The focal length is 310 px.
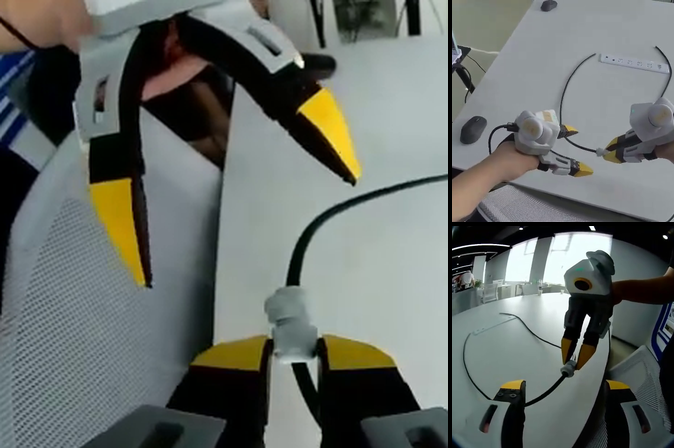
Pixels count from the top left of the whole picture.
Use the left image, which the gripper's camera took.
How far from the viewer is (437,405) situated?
15.7cm

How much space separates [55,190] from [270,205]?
0.22m

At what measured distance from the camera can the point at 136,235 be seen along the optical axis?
127mm

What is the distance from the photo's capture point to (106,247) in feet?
0.91

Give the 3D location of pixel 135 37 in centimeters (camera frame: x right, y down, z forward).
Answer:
(-5.0, -9.2, 13.1)

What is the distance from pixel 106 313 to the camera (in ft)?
0.84

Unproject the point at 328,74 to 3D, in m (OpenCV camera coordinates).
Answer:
(0.150, -0.223, 0.399)

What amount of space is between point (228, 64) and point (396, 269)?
0.21 m

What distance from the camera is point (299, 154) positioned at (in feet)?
1.12

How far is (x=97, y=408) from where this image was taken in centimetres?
21.3

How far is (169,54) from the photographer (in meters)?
0.17

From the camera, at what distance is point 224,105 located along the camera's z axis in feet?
2.70

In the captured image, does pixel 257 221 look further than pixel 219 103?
No

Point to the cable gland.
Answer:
(291, 328)

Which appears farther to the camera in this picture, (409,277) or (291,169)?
(291,169)

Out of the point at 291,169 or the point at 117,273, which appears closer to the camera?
the point at 117,273

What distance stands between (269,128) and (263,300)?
9.17 inches

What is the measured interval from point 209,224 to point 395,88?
0.31 m
